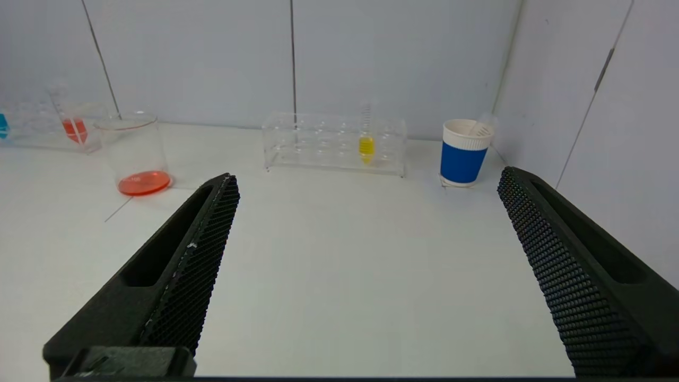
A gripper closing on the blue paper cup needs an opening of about 0.063 m.
